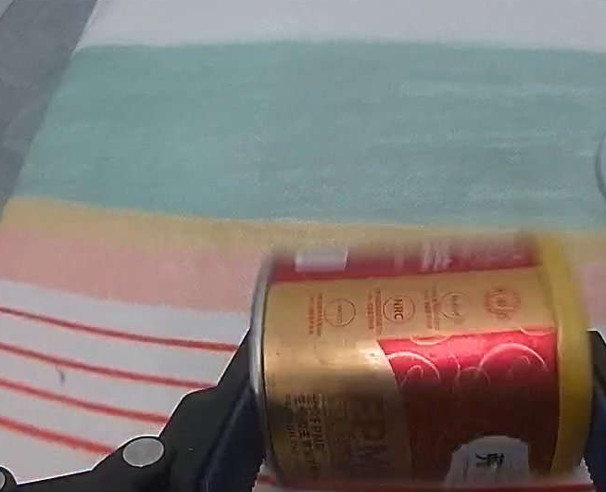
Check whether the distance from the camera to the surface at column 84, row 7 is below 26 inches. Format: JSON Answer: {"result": false}
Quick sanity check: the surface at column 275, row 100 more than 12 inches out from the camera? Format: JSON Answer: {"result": false}
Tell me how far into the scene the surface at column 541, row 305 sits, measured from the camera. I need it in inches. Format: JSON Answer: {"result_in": 3.8}
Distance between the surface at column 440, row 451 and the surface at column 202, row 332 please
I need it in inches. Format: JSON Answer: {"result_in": 3.6}
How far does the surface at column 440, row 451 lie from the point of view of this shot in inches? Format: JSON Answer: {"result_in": 3.8}
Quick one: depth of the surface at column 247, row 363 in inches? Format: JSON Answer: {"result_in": 4.2}
